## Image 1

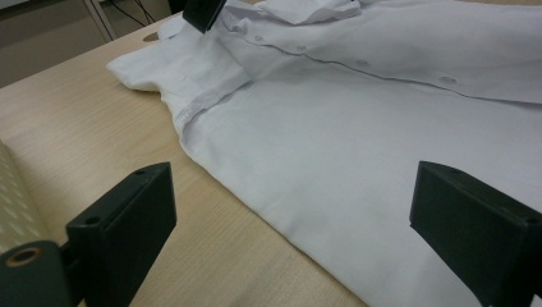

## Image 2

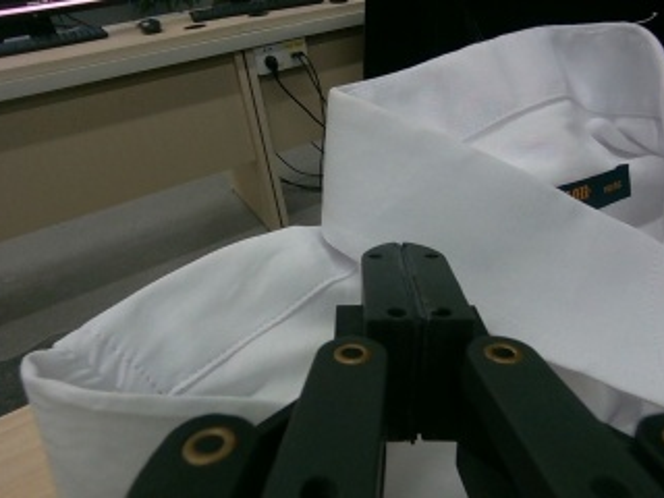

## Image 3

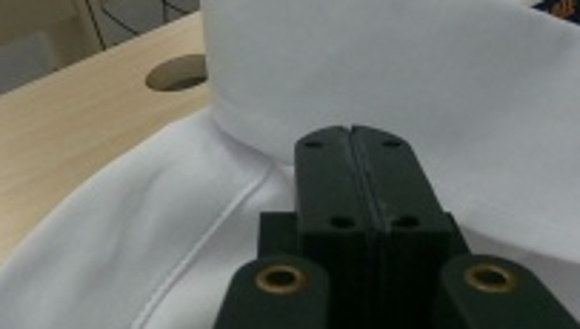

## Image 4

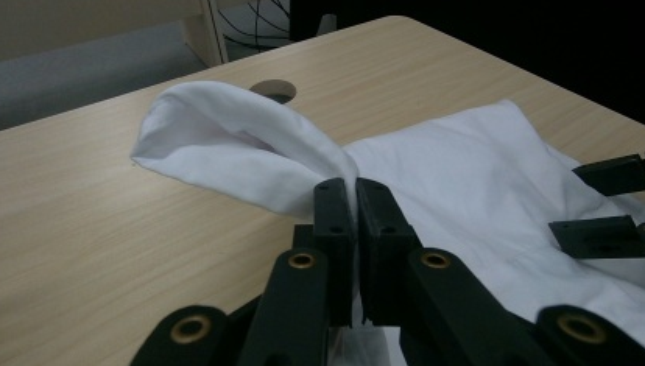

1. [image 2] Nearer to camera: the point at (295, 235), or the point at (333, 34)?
Of the two, the point at (295, 235) and the point at (333, 34), the one nearest the camera is the point at (295, 235).
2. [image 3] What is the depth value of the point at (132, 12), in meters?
The point at (132, 12) lies at roughly 2.227 metres from the camera.
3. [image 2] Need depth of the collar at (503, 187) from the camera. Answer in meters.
Looking through the camera, the collar at (503, 187) is about 0.100 metres away.
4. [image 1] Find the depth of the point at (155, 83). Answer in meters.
From where the picture was taken, the point at (155, 83) is about 0.275 metres away.
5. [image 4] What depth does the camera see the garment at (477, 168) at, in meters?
The garment at (477, 168) has a depth from the camera of 0.236 metres.
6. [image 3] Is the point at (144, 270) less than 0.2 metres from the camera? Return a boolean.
true
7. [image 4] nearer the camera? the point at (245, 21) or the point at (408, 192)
Between the point at (245, 21) and the point at (408, 192), the lens is nearest to the point at (408, 192).
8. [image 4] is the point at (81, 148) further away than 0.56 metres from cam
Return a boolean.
false
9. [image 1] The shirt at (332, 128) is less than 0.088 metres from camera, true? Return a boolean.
false
